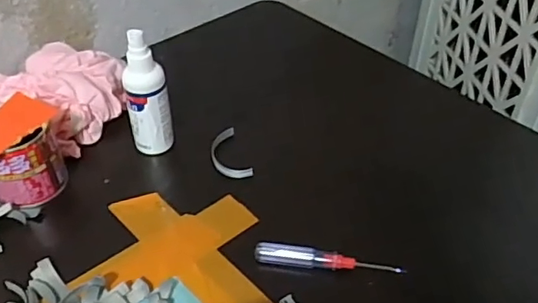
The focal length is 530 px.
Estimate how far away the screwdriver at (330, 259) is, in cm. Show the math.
Edge pixels: (254, 251), (403, 269)
Actual size across the view ≈ 12.4 cm
Apparent size = sqrt((403 - 254)^2 + (269 - 251)^2) = 150 px
Depth = focal length * actual size / apparent size = 530 * 12.4 / 150 = 43.8 cm
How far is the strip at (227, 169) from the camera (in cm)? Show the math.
Edge pixels: (224, 130), (247, 178)
Actual size across the view ≈ 5.4 cm
Apparent size = sqrt((247 - 224)^2 + (178 - 130)^2) = 53 px
Depth = focal length * actual size / apparent size = 530 * 5.4 / 53 = 54.0 cm
